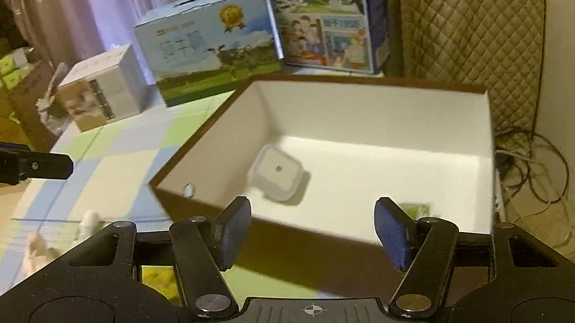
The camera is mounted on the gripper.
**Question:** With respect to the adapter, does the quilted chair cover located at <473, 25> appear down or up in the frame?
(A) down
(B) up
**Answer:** B

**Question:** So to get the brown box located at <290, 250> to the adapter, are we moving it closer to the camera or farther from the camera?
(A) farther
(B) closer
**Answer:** A

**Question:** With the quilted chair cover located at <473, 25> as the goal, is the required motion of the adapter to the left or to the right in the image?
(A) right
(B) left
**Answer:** A

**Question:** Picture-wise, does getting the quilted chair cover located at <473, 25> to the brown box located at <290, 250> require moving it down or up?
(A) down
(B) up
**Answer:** A

